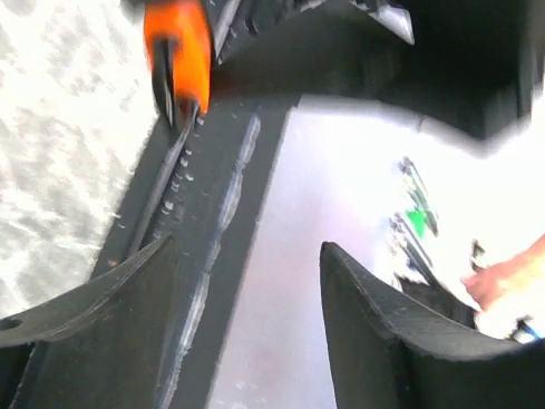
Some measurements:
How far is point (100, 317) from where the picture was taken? approx. 83 millimeters
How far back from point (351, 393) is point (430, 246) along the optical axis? approx. 909 millimeters
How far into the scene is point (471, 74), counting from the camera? approx. 133 millimeters
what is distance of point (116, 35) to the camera approx. 302 millimeters
